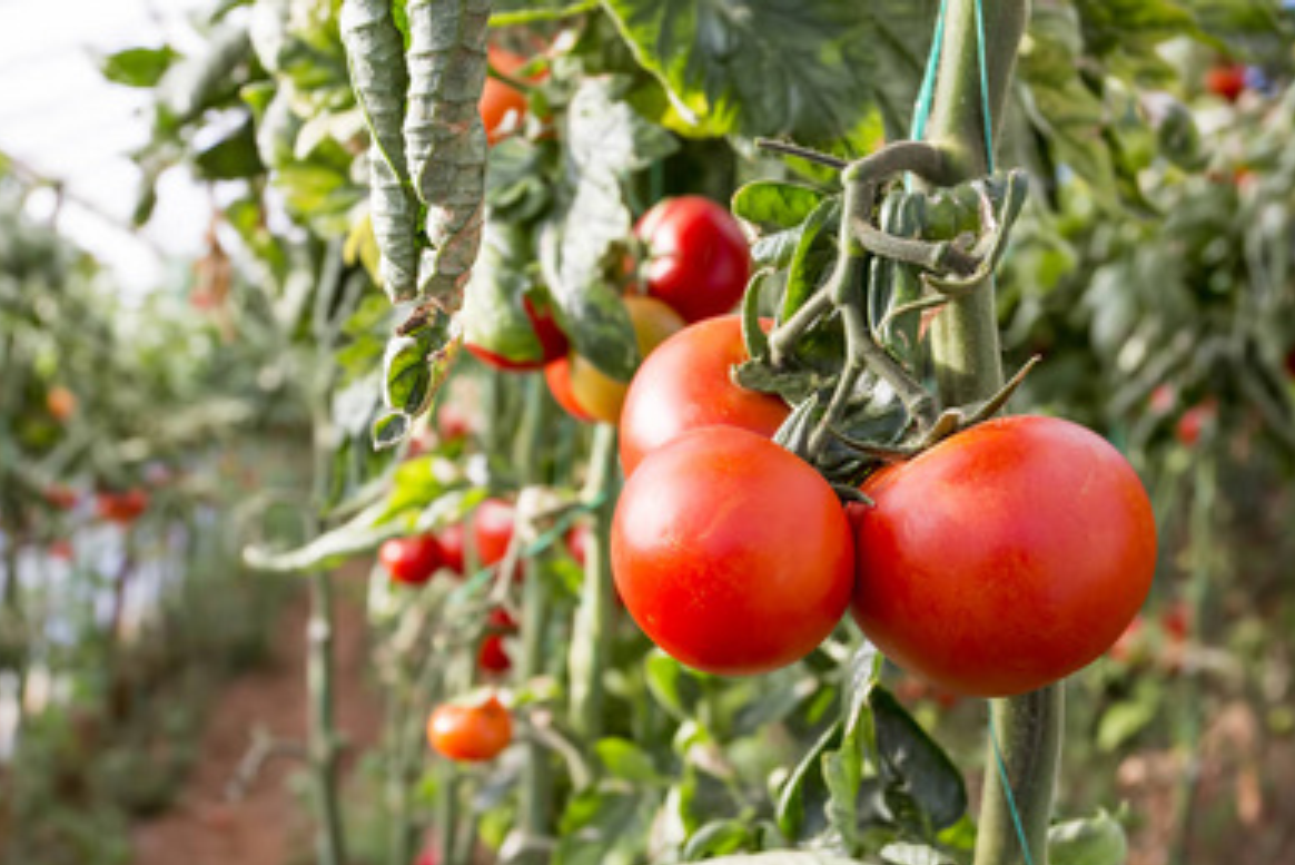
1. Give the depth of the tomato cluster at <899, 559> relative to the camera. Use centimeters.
It's about 37.1 cm away.
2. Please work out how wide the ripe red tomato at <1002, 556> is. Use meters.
My estimate is 0.072 m.
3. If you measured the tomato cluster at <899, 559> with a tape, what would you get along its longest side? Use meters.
Around 0.122 m, longest side.
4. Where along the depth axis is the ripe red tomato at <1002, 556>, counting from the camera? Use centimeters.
Approximately 36.2 cm.
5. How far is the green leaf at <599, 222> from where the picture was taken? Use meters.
I'd estimate 0.521 m.
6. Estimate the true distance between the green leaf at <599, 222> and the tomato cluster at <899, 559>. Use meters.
0.194 m
